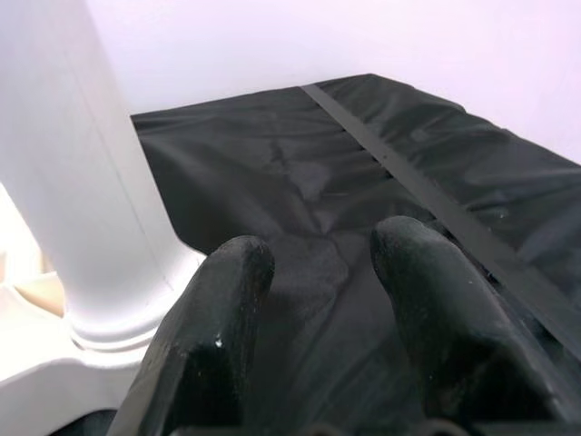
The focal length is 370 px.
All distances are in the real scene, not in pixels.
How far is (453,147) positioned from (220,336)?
1.062ft

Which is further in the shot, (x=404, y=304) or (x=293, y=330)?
(x=293, y=330)

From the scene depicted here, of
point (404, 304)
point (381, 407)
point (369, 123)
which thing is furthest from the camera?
point (369, 123)

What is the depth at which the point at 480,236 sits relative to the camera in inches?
9.54

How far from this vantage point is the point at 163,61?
42.7 cm

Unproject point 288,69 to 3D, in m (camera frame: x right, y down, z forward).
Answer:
(-0.003, -0.178, 0.454)

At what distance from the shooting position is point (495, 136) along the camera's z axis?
0.334 meters

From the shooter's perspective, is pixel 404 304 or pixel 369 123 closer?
pixel 404 304

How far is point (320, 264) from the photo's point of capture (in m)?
0.227

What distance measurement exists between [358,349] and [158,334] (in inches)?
4.92

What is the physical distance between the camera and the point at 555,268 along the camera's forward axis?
211 mm

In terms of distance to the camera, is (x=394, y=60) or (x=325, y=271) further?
(x=394, y=60)

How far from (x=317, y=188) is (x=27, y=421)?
0.220 meters

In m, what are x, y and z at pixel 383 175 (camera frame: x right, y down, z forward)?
(0.078, -0.031, 0.309)

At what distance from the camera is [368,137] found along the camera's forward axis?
1.216ft

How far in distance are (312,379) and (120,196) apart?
108 millimetres

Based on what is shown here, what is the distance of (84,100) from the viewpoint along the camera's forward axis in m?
0.108

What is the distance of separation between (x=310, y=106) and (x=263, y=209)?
0.727 feet

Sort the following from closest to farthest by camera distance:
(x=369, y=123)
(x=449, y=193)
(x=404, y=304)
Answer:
1. (x=404, y=304)
2. (x=449, y=193)
3. (x=369, y=123)

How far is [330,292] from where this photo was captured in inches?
8.04

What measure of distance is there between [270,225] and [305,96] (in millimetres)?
266

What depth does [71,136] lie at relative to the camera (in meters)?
0.108

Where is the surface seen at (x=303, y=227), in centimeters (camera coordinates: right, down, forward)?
(0.9, 1.0, 26.3)
